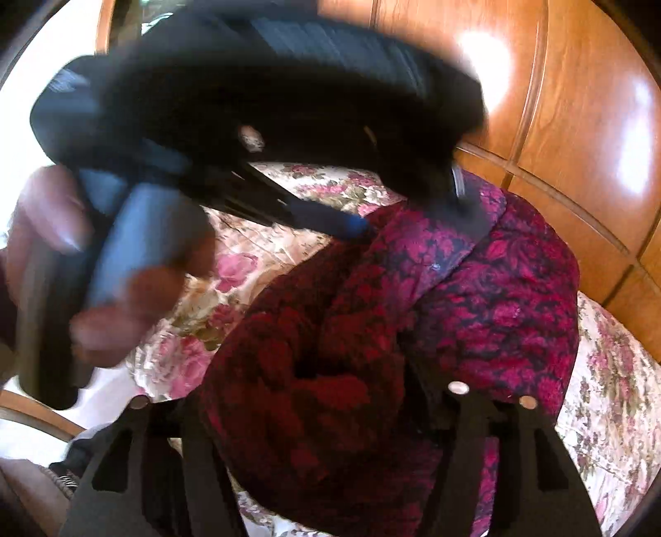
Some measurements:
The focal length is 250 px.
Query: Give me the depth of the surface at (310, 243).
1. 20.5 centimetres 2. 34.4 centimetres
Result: 2
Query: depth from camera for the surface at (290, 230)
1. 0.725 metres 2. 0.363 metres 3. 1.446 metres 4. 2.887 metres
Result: 2
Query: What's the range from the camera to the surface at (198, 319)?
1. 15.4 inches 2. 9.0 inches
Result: 2
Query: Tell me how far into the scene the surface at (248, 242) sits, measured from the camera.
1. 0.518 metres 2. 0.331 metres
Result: 2
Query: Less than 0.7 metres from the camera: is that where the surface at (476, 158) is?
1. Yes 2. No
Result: 1
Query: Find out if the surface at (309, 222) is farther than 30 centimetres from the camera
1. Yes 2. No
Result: 2
